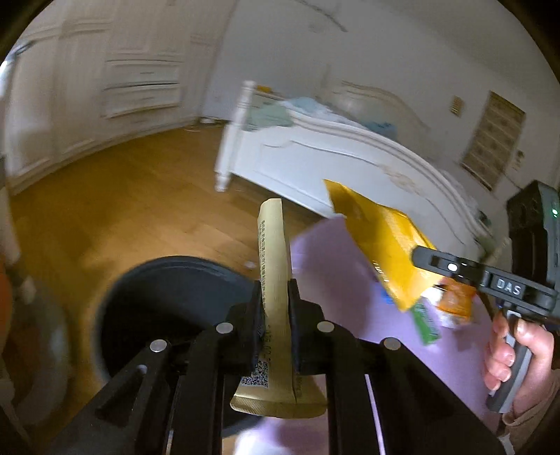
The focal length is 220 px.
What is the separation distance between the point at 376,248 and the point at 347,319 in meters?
0.089

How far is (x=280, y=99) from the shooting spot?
225.9 centimetres

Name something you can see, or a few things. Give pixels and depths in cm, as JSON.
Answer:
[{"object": "white bed", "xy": [333, 158], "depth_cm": 103.5}, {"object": "green pack", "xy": [425, 322], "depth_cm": 23.0}, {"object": "purple table", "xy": [336, 280], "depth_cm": 24.9}, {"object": "pale beige packet", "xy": [273, 252], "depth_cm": 12.7}, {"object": "black trash bin", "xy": [168, 298], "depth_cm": 35.5}]

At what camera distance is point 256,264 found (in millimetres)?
986

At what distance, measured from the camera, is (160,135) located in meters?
1.760

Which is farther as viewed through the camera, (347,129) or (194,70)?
(194,70)

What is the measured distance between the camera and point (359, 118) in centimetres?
253.0

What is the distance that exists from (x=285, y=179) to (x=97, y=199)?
110.6cm

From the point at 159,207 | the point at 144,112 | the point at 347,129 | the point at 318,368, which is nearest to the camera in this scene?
the point at 318,368

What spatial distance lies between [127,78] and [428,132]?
139.44 inches

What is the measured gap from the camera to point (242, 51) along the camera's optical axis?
1927mm

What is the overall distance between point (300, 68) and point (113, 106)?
2378 mm

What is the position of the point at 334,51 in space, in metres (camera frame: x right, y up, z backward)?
(0.834, 2.544, -2.139)

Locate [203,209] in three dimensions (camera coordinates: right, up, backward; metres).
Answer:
(-0.395, 0.131, -1.146)

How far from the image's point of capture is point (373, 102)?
7.658 ft

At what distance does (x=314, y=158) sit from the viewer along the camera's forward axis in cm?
107.2

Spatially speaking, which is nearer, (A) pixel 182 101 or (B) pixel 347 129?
(B) pixel 347 129

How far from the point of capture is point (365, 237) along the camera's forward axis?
0.574 ft
